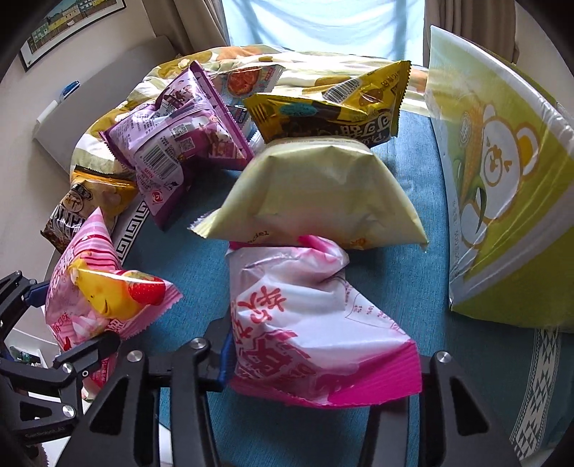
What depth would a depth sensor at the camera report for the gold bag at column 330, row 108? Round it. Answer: About 4 in.
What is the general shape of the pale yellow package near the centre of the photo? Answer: It is puffy and pillow-shaped, with flattened ends.
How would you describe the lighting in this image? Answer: The scene is well lit, with bright light coming through the curtained area in the background.
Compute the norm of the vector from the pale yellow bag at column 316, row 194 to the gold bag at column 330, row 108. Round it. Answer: About 2 in.
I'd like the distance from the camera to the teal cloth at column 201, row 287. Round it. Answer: About 6 in.
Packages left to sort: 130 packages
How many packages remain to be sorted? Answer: 130 packages
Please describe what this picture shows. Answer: Black gripper fingers are positioned around a pink and white package on a blue-covered surface, with several other colourful packages and a large yellowish-green container nearby.
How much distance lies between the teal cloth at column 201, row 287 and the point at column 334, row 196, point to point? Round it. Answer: About 4 in.
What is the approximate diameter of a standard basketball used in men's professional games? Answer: It is approximately 24 centimetres in diameter.
